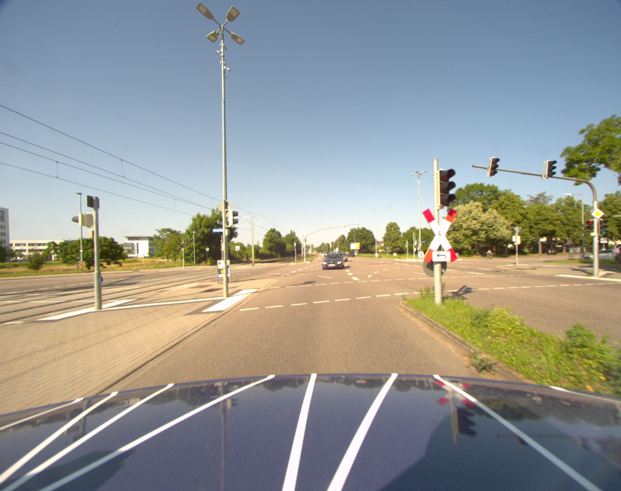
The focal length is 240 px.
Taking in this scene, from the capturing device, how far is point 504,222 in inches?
1860

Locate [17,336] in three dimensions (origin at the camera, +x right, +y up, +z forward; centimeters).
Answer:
(-674, -210, 553)

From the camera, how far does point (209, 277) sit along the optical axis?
19368 millimetres

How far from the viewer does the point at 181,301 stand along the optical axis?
895 centimetres

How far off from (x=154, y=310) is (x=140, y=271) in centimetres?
2499

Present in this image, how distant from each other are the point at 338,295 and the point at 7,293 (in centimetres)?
1738

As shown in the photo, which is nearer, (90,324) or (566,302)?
(90,324)

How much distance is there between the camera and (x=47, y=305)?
9396mm

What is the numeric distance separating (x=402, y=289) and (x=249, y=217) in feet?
93.9

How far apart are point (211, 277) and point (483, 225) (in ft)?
165

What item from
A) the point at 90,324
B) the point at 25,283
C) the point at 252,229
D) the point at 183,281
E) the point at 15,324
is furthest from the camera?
the point at 252,229

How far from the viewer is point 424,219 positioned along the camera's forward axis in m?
5.41

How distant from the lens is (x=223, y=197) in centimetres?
1313

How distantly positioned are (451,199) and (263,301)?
78103 mm

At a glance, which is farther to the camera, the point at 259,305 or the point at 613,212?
the point at 613,212

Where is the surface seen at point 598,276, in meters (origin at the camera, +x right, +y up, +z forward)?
(16.41, -1.77, 13.26)

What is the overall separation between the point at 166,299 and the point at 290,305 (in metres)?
5.43

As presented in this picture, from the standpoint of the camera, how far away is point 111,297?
35.6 ft

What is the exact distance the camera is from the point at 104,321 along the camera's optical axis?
646cm

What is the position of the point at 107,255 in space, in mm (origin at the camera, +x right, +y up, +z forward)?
(-34518, -1780, 41011)

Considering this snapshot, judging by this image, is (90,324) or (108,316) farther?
(108,316)

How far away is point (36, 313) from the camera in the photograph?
7.97 m

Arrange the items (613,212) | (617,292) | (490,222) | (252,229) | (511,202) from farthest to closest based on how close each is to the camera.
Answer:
(613,212) > (511,202) > (490,222) > (252,229) > (617,292)
